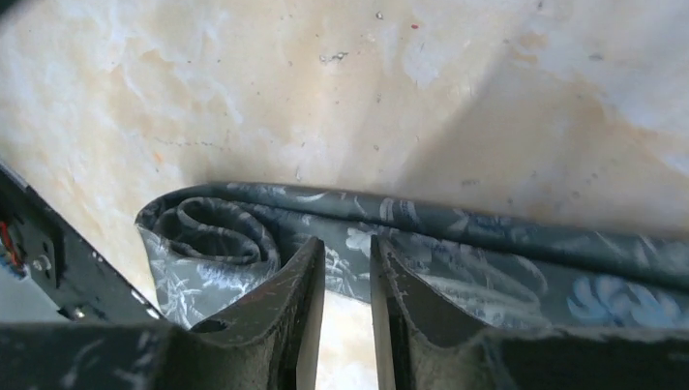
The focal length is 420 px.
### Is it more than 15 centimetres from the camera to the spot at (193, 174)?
yep

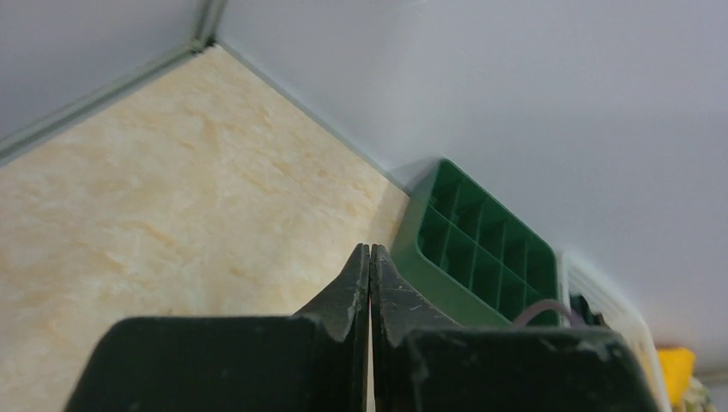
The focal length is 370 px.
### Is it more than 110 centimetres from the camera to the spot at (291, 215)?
nope

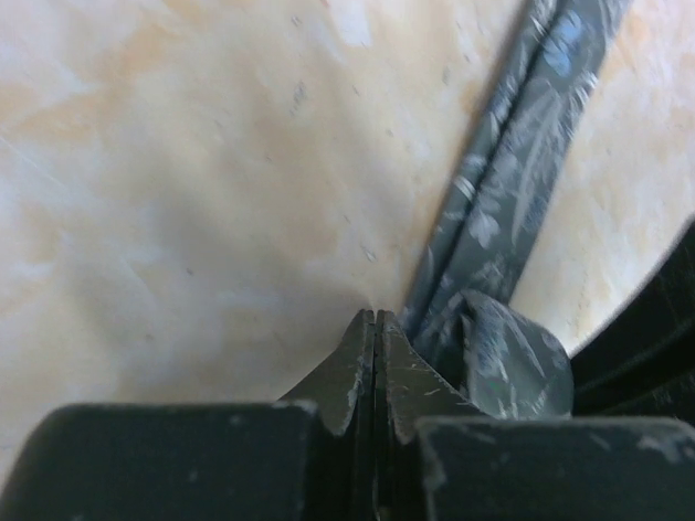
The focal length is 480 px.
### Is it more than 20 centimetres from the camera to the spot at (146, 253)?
nope

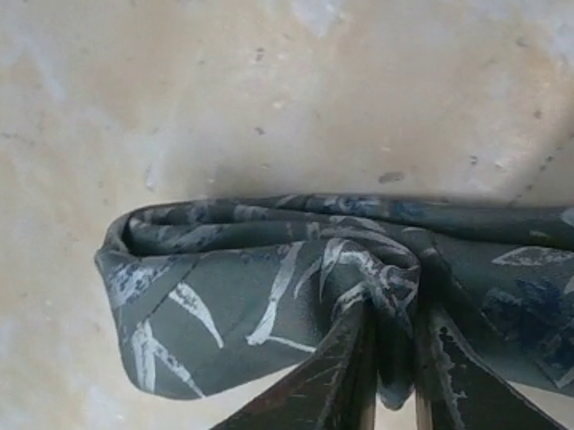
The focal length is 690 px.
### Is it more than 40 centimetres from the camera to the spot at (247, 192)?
nope

